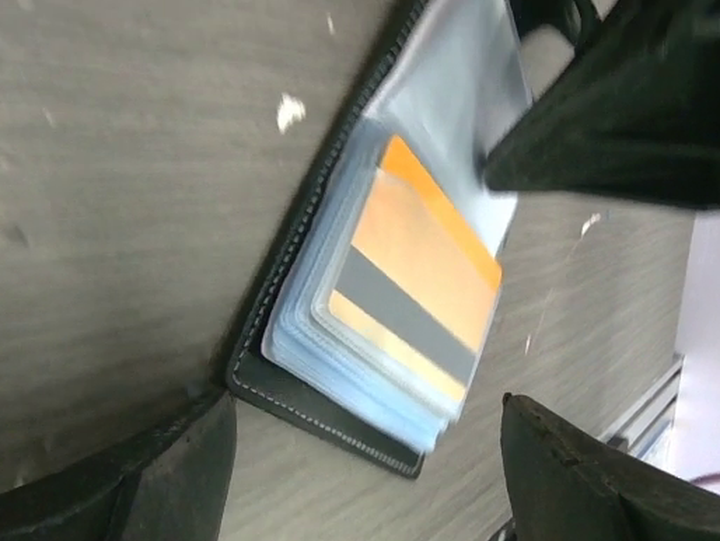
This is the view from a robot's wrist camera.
> Is the fingertip distance to the thin credit card at pixel (413, 296) shorter than 8 cm?
yes
> how far the card holder at pixel (262, 384) from gripper fingers
Use a full sentence.
The gap from the gripper tips to the card holder at pixel (262, 384) is around 2.8 cm.
